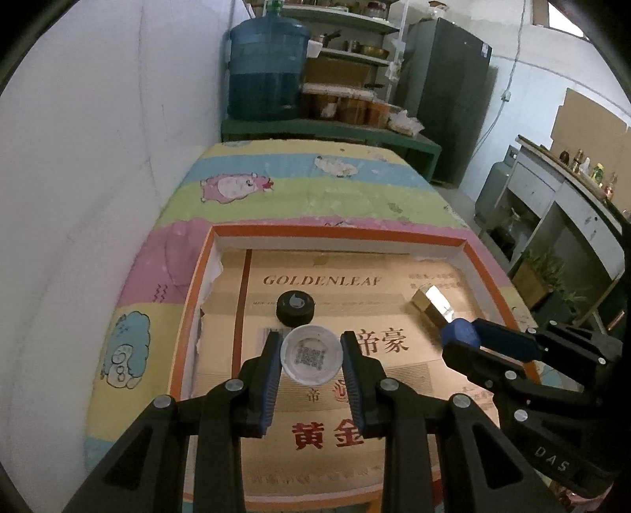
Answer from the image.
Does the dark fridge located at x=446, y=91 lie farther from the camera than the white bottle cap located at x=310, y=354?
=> yes
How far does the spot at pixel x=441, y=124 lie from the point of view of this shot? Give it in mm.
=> The spot at pixel x=441, y=124 sits about 1462 mm away.
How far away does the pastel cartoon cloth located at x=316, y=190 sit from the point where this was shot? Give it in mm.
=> 359 mm.
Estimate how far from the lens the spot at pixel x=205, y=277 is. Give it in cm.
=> It's about 19.7 cm away.
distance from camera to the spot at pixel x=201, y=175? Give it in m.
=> 0.378 m or so.
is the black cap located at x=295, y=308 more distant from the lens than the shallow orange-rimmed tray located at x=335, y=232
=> no
